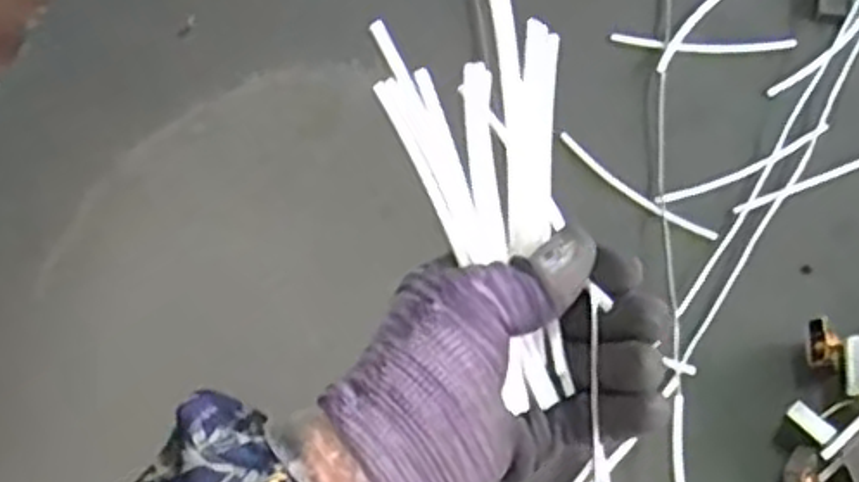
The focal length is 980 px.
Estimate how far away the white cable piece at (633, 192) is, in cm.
64.9
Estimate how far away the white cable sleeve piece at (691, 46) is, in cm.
70.3
